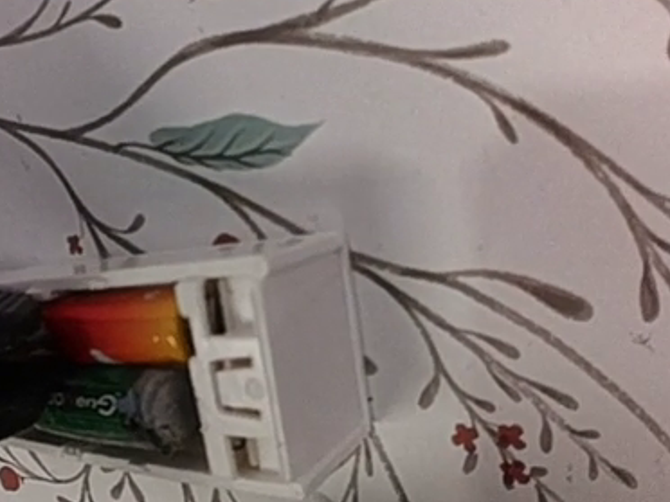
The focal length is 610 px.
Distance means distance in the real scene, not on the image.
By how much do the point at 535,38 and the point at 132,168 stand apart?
2.59 inches

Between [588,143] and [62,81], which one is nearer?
[588,143]

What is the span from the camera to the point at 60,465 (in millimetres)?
120

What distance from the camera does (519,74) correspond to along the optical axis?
7.0cm

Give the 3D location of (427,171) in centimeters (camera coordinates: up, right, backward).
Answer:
(1.0, 1.2, -7.7)

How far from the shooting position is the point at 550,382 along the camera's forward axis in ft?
0.24

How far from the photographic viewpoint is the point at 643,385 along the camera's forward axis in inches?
2.72

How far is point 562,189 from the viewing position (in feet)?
0.23

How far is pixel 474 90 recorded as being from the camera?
0.07 m

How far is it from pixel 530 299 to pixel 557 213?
1.1 cm

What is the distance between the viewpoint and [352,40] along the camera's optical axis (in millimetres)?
78

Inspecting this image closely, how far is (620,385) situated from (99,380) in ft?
0.22

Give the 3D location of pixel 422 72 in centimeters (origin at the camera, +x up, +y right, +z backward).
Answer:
(2.2, 1.1, -7.5)

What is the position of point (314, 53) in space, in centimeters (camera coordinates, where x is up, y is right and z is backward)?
(2.7, -0.3, -8.1)

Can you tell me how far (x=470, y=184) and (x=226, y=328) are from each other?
0.03m

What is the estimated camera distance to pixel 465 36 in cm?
7.2

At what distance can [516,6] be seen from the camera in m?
0.07

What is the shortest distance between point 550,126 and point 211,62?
0.163 feet

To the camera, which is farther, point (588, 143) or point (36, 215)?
point (36, 215)

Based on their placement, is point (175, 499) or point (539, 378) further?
point (175, 499)
